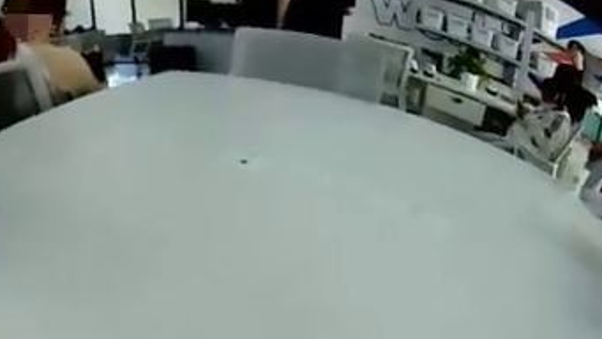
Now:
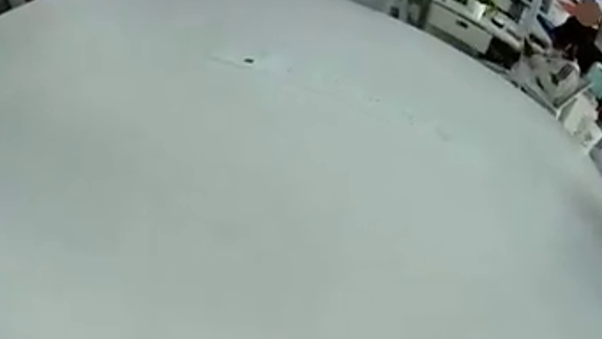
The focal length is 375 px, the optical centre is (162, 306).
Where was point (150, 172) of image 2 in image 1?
[156, 254]
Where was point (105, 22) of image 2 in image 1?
[123, 127]
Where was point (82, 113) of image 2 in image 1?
[101, 207]
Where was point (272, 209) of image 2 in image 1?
[255, 281]
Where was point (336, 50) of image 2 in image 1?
[326, 143]
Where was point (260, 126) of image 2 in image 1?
[250, 215]
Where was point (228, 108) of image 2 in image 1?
[224, 202]
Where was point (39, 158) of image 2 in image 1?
[65, 241]
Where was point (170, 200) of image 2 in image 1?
[170, 276]
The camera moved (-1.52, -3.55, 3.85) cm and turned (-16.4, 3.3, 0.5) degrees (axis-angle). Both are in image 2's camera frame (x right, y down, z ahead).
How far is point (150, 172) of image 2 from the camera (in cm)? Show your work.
In image 1: (156, 254)
Lens distortion: too large to triangulate
Depth ≈ 23.9 cm
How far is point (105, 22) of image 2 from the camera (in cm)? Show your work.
In image 1: (123, 127)
Lens distortion: too large to triangulate
Depth ≈ 41.5 cm
